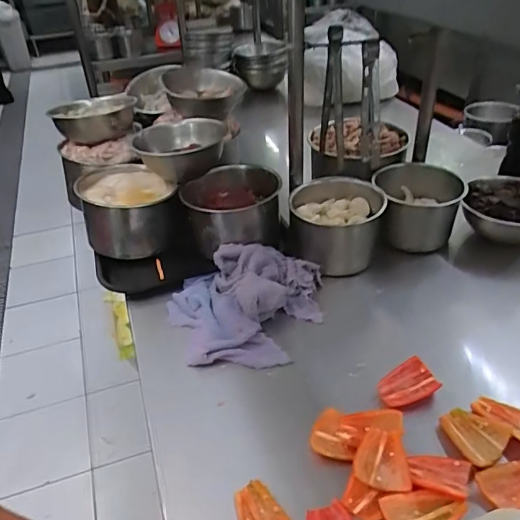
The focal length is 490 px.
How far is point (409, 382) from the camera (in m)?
0.607
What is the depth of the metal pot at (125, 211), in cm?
88.4
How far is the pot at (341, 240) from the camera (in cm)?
82.4
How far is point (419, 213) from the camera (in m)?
0.815
